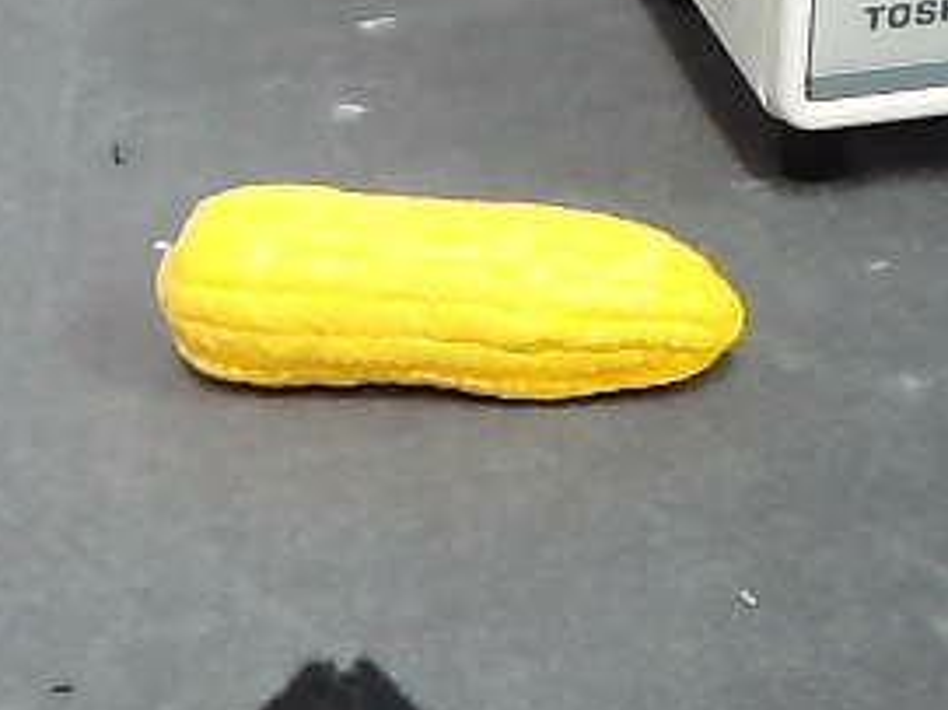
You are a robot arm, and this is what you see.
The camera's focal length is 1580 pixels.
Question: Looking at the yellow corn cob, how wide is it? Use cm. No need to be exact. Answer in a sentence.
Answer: The span of the yellow corn cob from edge to edge is 4 centimetres.

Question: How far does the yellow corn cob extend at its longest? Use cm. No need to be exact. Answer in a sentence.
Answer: Physically, the yellow corn cob is about 13 centimetres in length.

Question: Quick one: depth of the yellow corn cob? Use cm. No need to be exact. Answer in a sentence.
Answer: Relative to the camera, the yellow corn cob sits at a depth of 36 centimetres.

